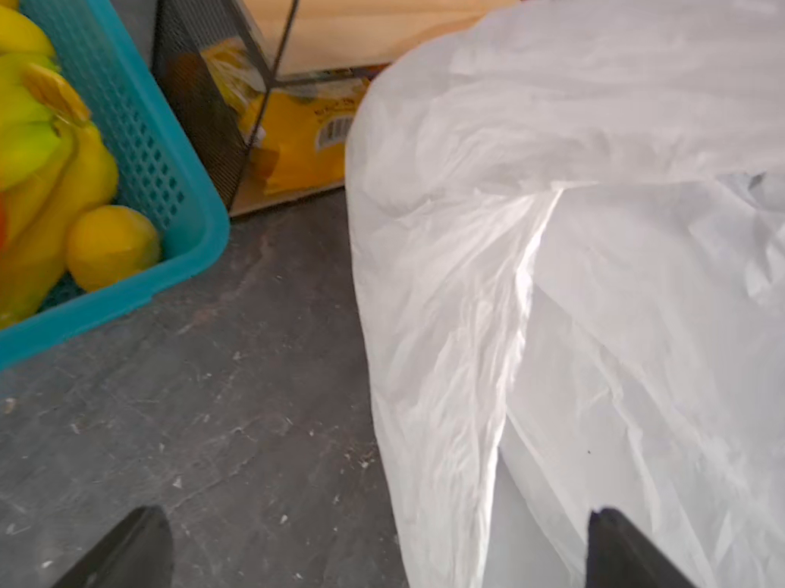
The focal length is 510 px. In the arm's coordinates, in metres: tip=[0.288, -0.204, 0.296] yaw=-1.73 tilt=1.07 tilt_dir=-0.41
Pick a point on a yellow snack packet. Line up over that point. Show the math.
Yellow snack packet: pixel (300, 133)
Going straight down, the gripper lands at: (177, 574)
Offset right in the picture ≈ 0.026 m
Offset up in the picture ≈ 0.263 m
Picture right, in the arm's axes = (cos(yaw), sin(yaw)) = (cos(-1.73), sin(-1.73)) = (-0.159, -0.987)
Picture up, in the arm's axes = (-sin(yaw), cos(yaw)) = (0.987, -0.159)
Move = offset right · picture right + offset up · picture up = 0.026 · (-0.159, -0.987) + 0.263 · (0.987, -0.159) = (0.255, -0.067) m
Goal = tip + move = (0.288, -0.204) + (0.255, -0.067) = (0.543, -0.271) m
Length of the move = √(0.255² + (-0.067)²) = 0.264 m
Lined up already (within 0.02 m)? 0.264 ≥ 0.02, so no
